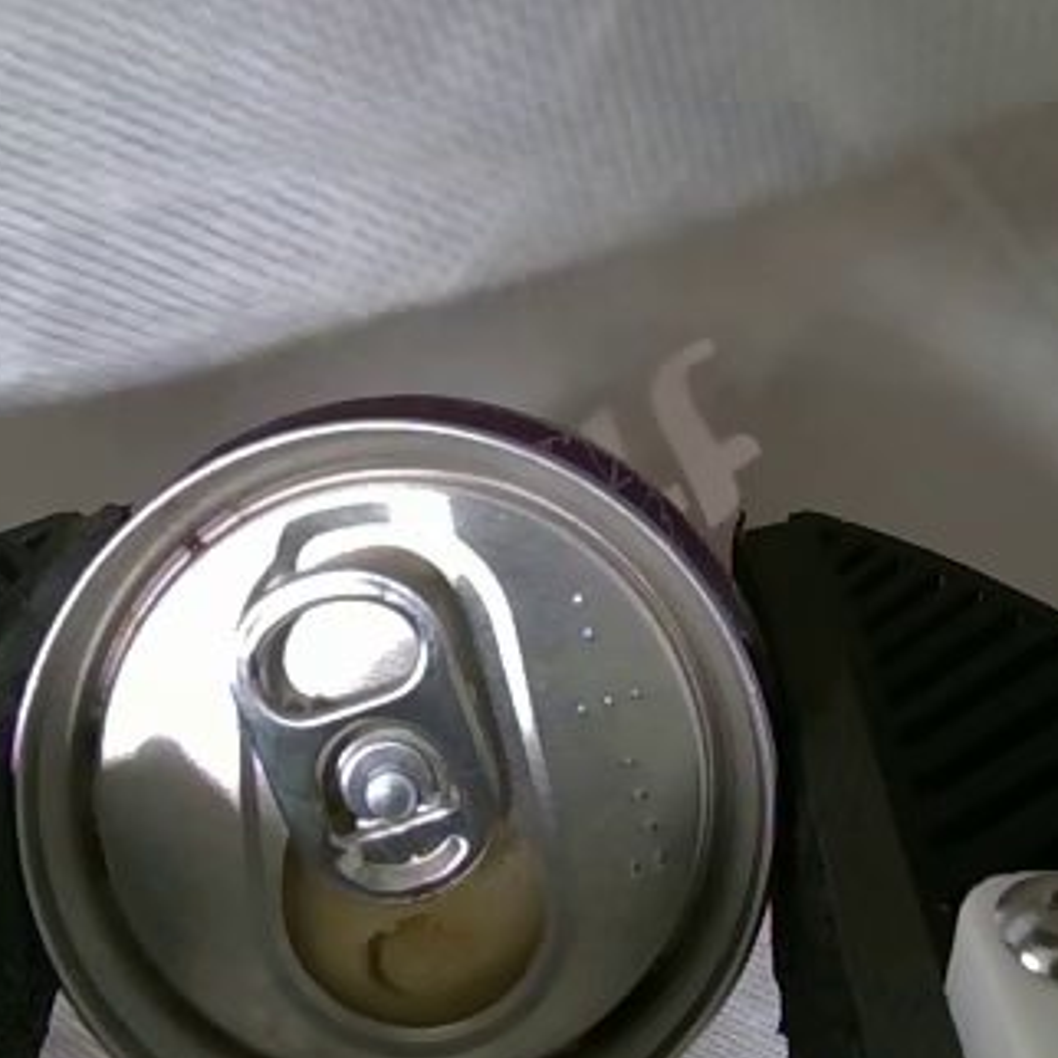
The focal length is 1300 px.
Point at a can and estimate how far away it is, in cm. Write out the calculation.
Position in the image: (399, 750)
Edge pixels: (18, 786), (773, 786)
Apparent span = 773 − 18 = 755 px
Physical span ≈ 5.4 cm
Depth = focal length × physical span ÷ apparent span = 1300 × 5.4 ÷ 755 = 9.3 cm
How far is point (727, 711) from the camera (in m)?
0.093
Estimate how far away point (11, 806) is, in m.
0.090
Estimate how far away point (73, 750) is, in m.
0.093
